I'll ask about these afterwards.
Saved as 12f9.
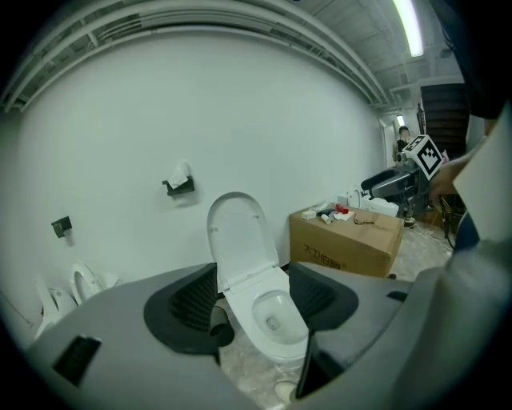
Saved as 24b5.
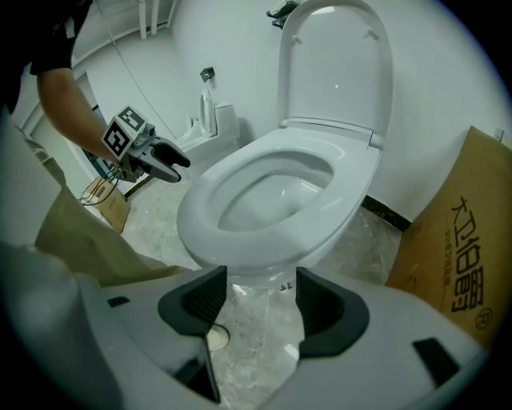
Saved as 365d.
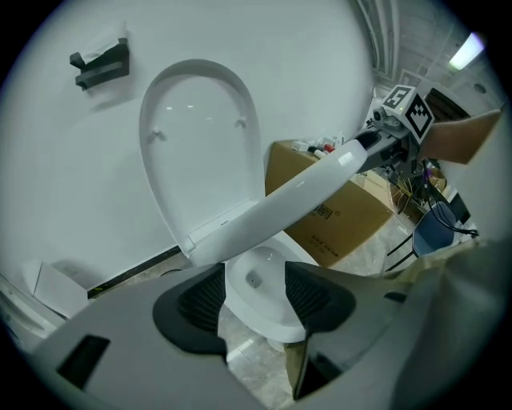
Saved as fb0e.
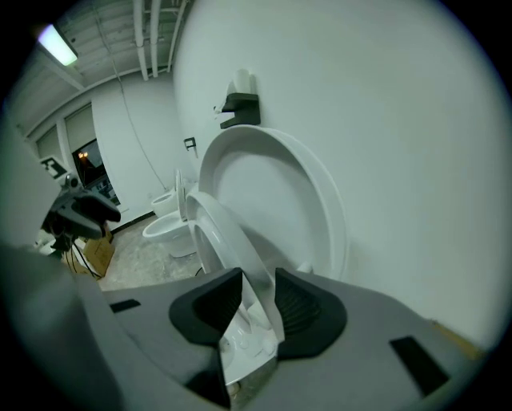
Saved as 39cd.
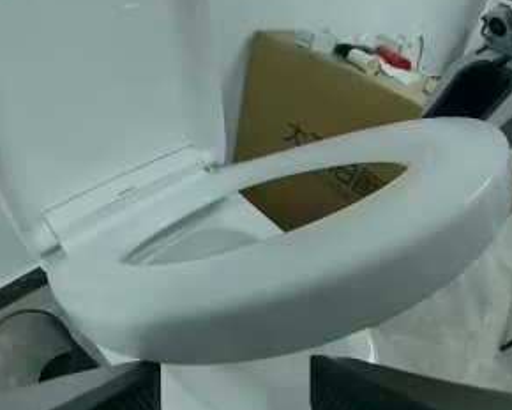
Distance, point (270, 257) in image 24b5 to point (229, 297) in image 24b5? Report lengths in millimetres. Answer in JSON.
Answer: {"value_mm": 529}
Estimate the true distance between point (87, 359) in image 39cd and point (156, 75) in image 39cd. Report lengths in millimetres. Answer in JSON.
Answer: {"value_mm": 722}
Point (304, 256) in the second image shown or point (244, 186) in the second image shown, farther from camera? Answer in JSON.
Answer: {"value": "point (244, 186) in the second image shown"}
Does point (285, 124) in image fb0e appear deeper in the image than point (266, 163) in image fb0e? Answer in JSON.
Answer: {"value": true}
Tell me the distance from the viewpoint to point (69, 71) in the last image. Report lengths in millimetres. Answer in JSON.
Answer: {"value_mm": 307}
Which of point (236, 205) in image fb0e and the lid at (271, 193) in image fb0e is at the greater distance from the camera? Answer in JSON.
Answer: {"value": "point (236, 205) in image fb0e"}
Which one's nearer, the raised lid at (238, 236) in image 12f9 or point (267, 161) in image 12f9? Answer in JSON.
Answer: {"value": "raised lid at (238, 236) in image 12f9"}
